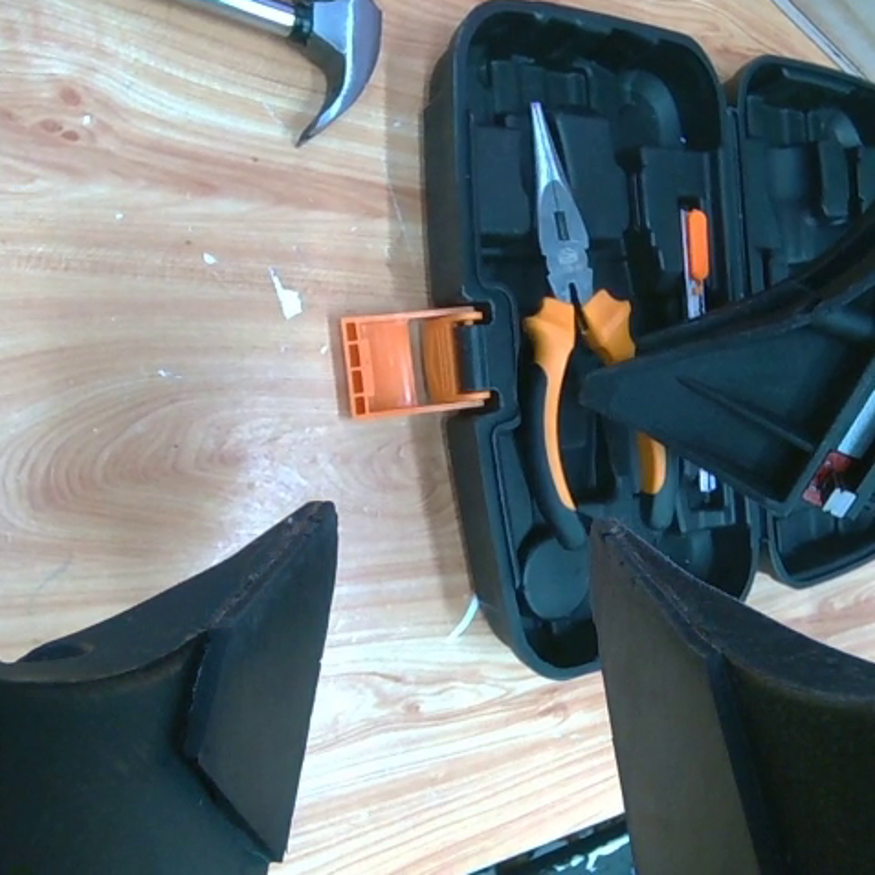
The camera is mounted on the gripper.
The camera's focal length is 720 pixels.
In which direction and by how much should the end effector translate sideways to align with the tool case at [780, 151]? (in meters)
Right by 0.16 m
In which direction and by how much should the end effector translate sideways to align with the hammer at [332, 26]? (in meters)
Left by 0.05 m
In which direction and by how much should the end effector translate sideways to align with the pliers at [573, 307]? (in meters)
Right by 0.04 m
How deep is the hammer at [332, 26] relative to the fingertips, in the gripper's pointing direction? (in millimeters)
171 mm
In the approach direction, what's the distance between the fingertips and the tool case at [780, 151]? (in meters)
0.27 m
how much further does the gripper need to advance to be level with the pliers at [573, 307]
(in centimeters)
13 cm
